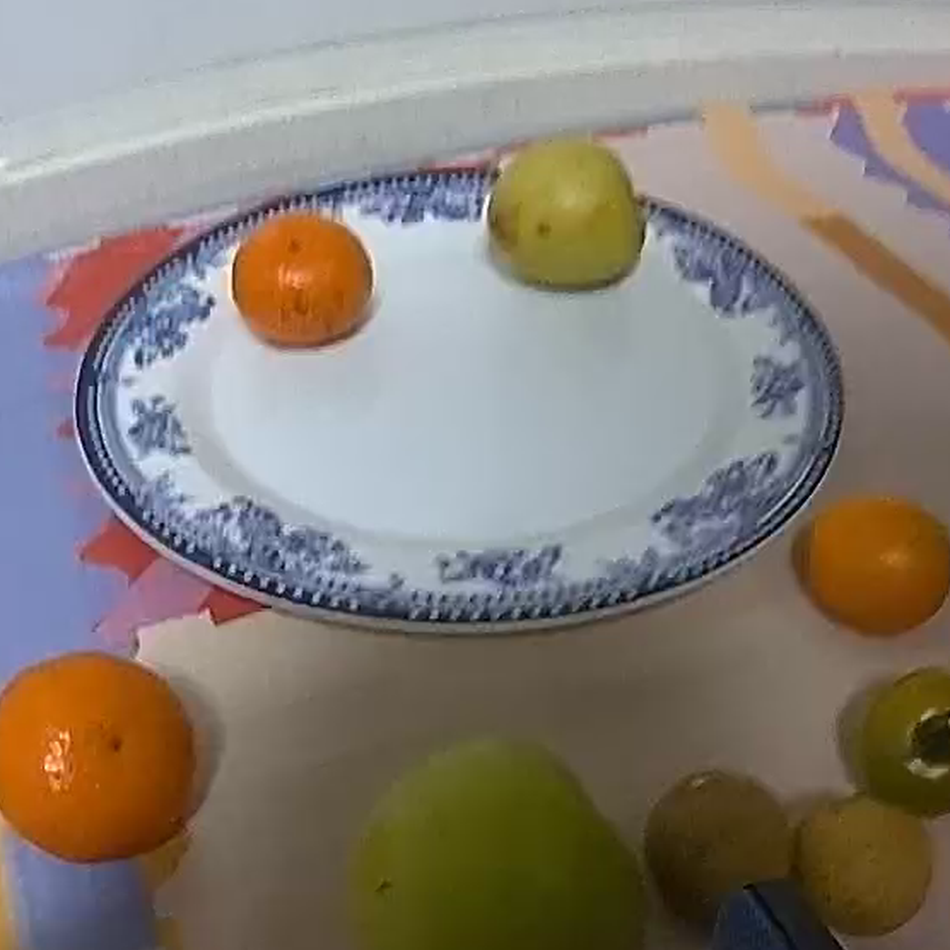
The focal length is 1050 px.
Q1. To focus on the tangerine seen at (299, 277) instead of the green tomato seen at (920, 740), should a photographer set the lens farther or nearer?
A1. farther

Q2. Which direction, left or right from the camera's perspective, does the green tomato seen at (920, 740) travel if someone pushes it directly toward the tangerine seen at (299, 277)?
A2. left

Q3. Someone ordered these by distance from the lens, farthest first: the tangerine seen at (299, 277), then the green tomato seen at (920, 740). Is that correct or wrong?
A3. correct

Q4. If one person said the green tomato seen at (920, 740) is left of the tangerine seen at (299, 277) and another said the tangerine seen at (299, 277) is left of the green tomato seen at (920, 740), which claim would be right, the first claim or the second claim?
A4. the second claim

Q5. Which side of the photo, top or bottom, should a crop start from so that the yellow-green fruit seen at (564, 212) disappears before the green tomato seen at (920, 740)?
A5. top

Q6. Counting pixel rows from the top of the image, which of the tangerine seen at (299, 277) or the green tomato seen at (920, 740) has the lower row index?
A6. the tangerine

